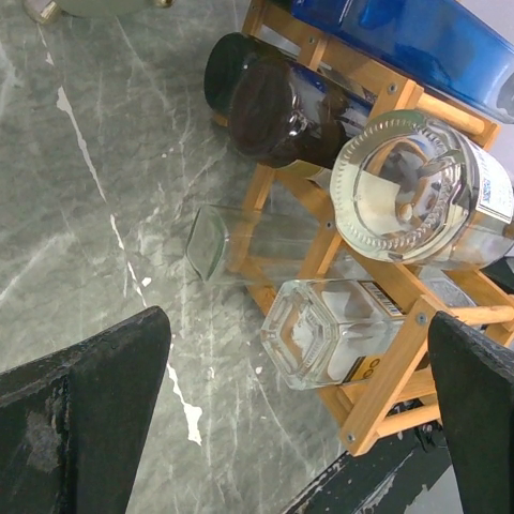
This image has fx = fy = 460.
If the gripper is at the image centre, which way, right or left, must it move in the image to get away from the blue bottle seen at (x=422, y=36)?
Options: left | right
left
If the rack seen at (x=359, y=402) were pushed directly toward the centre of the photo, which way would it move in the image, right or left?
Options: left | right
left
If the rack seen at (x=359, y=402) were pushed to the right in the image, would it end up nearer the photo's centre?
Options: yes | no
no
